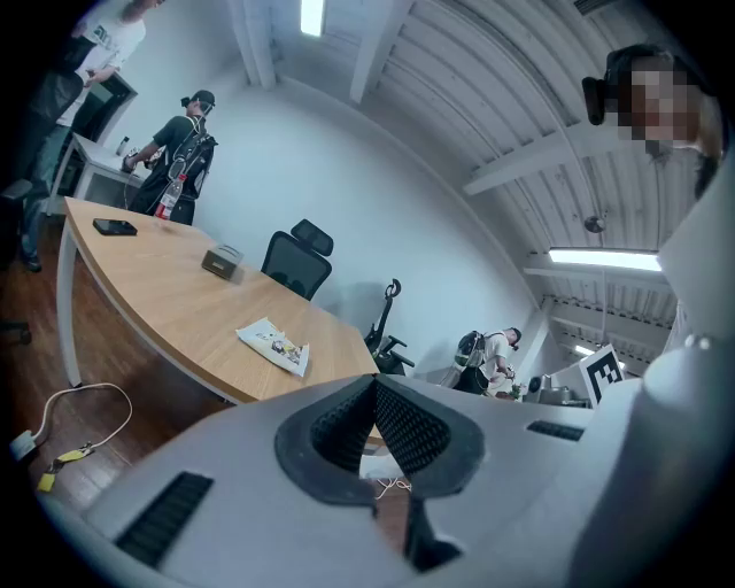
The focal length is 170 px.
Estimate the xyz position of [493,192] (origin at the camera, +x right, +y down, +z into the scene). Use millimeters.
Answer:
(1650, -1335, 1863)

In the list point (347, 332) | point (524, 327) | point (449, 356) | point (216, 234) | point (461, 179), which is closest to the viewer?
point (347, 332)

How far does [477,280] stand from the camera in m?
2.253

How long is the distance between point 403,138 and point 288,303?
2.110 metres

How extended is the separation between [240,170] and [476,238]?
297.0cm

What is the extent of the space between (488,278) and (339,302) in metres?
2.178

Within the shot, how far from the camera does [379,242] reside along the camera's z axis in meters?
1.840

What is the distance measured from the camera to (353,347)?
74.3 cm

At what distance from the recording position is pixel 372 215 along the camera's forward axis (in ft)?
5.783

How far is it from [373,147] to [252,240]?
5.411ft

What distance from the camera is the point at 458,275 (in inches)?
84.96

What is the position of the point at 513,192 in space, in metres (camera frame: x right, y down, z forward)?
(1.811, -1.254, 1.643)

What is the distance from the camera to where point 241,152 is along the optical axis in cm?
128.2

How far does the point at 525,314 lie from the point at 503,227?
185.1 cm

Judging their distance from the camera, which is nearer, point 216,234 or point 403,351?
point 216,234

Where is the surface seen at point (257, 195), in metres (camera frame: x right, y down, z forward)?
(-1.138, -0.963, 1.435)

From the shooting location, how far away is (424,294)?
6.824 ft

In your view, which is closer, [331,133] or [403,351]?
[331,133]

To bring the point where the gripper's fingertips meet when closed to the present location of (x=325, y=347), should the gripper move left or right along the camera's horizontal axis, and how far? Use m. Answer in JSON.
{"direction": "left", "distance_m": 0.165}

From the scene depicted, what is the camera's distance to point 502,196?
6.009 feet

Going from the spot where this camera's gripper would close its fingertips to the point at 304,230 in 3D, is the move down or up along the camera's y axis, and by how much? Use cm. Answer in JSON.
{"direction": "up", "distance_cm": 51.3}

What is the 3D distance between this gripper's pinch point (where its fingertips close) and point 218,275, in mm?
681

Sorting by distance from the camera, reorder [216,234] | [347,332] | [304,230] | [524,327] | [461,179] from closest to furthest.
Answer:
[347,332]
[304,230]
[216,234]
[461,179]
[524,327]

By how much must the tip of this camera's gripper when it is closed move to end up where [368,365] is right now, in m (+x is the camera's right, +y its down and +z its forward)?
(-0.019, 0.242, 0.540)

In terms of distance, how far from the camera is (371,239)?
1810 mm

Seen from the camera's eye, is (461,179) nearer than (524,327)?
Yes

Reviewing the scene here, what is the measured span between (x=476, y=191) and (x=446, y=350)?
7.103ft
